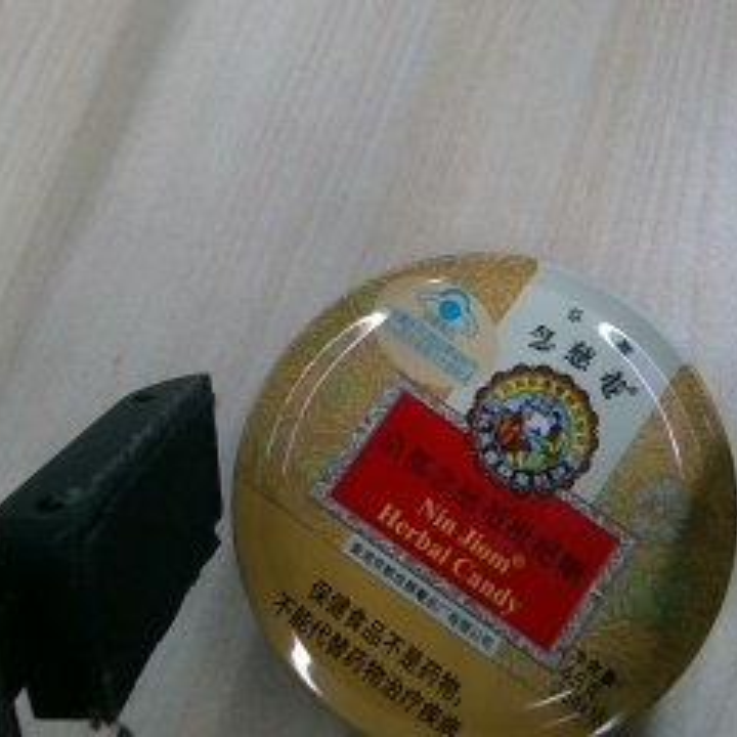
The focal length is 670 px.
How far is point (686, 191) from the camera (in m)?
0.125
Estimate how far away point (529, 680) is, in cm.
8.9
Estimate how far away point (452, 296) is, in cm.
9.6
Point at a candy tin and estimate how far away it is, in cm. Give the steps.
Pixel: (483, 477)
Endpoints: (234, 494), (732, 494)
Size in the image = 732 - 234 = 498 px
Actual size ~ 7.0 cm
Distance = focal length * actual size / size in the image = 670 * 7.0 / 498 = 9.4 cm
